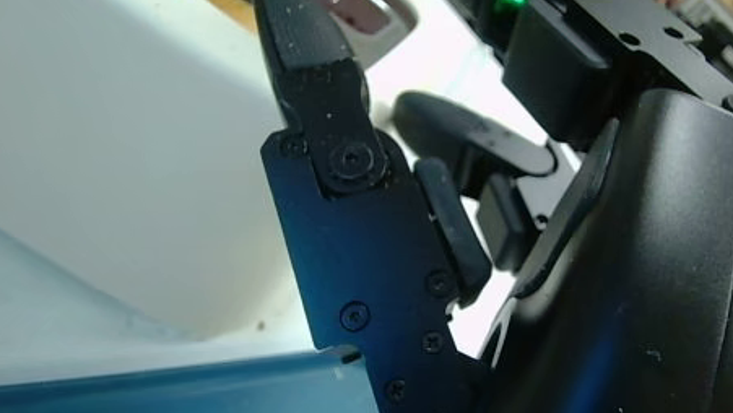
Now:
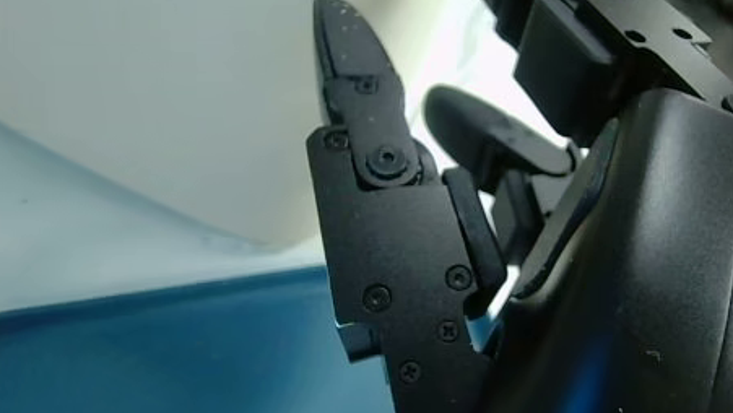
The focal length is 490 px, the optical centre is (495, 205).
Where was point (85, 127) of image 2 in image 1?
[19, 202]
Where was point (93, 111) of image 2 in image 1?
[31, 189]
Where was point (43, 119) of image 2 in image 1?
out of view
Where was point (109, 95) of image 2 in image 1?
[52, 178]
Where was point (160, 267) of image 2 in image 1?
[74, 351]
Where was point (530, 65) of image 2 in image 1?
on the gripper
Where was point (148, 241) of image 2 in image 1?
[67, 321]
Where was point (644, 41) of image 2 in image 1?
on the gripper
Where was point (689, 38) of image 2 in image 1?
on the gripper
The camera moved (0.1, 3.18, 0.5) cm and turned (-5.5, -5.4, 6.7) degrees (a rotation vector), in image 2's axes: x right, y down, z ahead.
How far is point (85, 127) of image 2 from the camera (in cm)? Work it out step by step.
In image 1: (19, 202)
Lens distortion: too large to triangulate
Depth by eye ≈ 19.6 cm
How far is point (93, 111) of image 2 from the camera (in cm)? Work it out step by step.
In image 1: (31, 189)
Lens distortion: small
Corrected for the turn = (31, 189) rotated by (5.5, 5.4, -6.7) degrees = (109, 193)
Shift in y = 193 - 111 = 82 px
Pixels from centre = 193 - 205 = -12 px
Depth = (focal length × move down - pixels from centre × move ahead) / shift = (490 × 3.18 - (-12) × 0.5) / 82 = (1558.2 - (-6)) / 82 = 1564.2 / 82 = 19.1 cm
